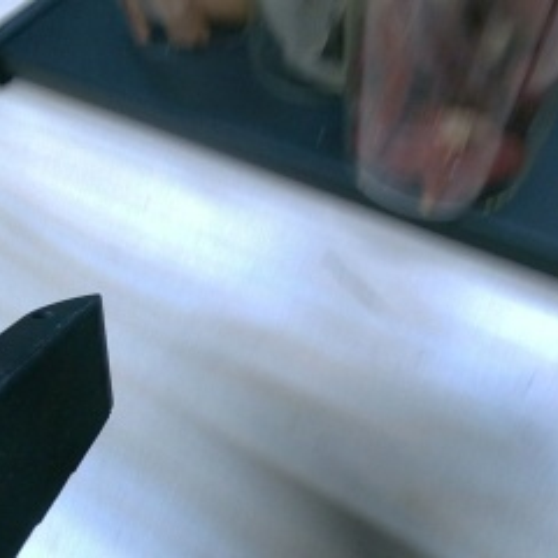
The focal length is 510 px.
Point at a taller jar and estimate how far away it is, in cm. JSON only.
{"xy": [468, 63], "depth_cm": 12.0}
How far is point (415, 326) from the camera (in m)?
0.164
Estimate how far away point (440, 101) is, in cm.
13.0
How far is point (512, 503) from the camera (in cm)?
13.6
